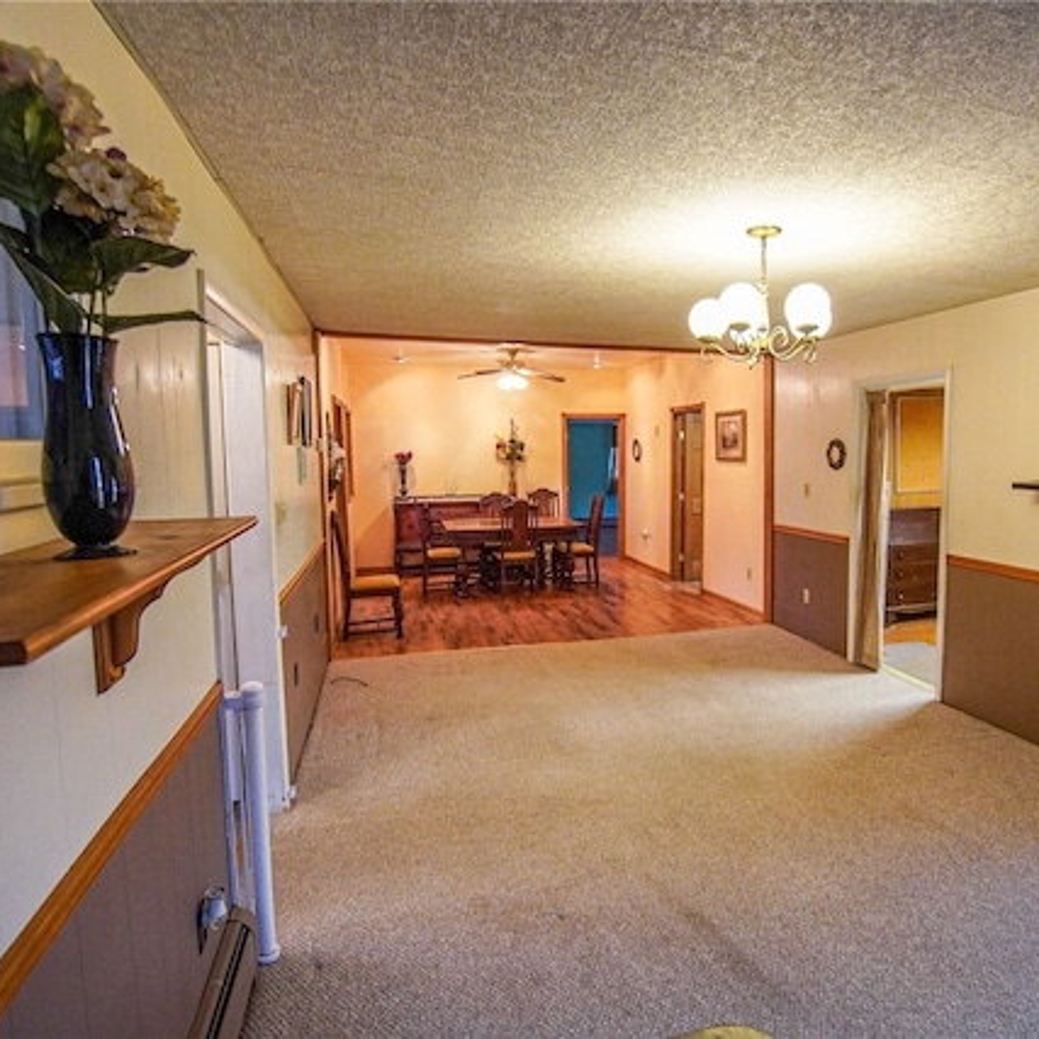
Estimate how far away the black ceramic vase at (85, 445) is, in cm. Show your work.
Endpoints: (82, 333), (91, 557)
True size ≈ 27.9 cm
Size in the image = √((91 - 82)² + (557 - 333)²) = 224 px
Focal length ≈ 720 px
Depth = focal length × true size / size in the image = 720 × 27.9 / 224 = 89.7 cm
